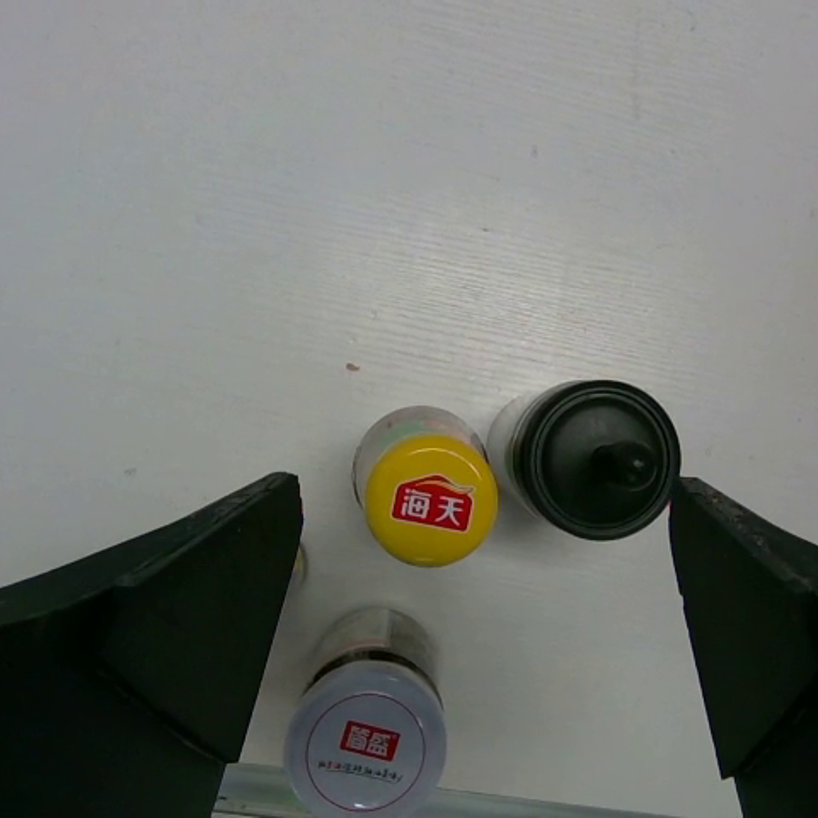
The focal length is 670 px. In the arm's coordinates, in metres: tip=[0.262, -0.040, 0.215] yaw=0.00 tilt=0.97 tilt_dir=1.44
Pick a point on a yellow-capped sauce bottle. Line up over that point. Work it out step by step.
Yellow-capped sauce bottle: at (421, 476)
Spot straight below the gripper: (472, 488)
Gap right in the image ≈ -0.013 m
Gap up in the image ≈ 0.003 m
Image right, in the arm's axes = (cos(yaw), sin(yaw)) = (cos(0.00), sin(0.00)) = (1.000, 0.000)
Image up, in the arm's axes = (-sin(yaw), cos(yaw)) = (0.000, 1.000)
Move = gap right × image right + gap up × image up = -0.013 × (1.000, 0.000) + 0.003 × (0.000, 1.000) = (-0.013, 0.003) m
Goal = tip + move = (0.262, -0.040) + (-0.013, 0.003) = (0.249, -0.037) m
Distance to move = √((-0.013)² + 0.003²) = 0.013 m
Lined up to begin with (within 0.02 m)? 0.013 < 0.02, so yes
